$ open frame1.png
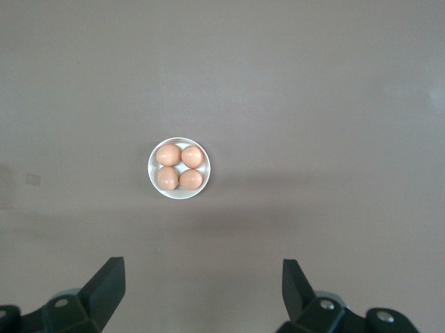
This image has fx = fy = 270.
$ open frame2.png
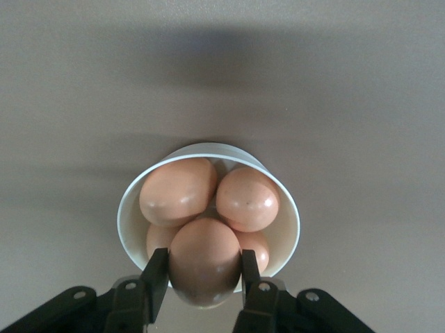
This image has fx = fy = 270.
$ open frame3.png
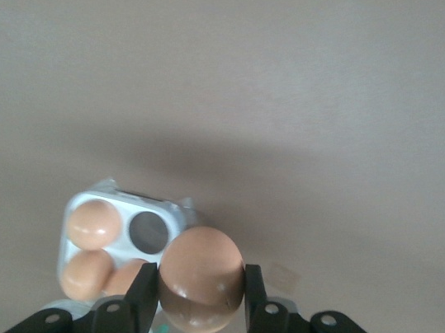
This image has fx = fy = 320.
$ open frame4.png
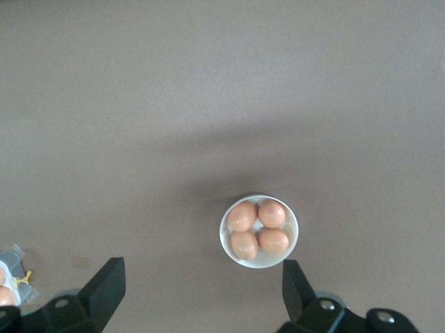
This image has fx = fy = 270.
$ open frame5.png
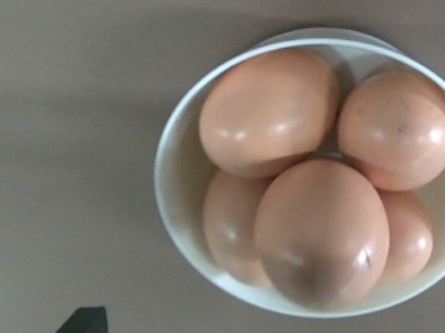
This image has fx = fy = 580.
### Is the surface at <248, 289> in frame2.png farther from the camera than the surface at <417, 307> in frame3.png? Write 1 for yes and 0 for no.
0

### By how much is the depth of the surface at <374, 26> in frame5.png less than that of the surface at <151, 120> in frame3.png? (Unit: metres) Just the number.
0.083

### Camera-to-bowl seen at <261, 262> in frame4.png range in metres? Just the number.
0.425

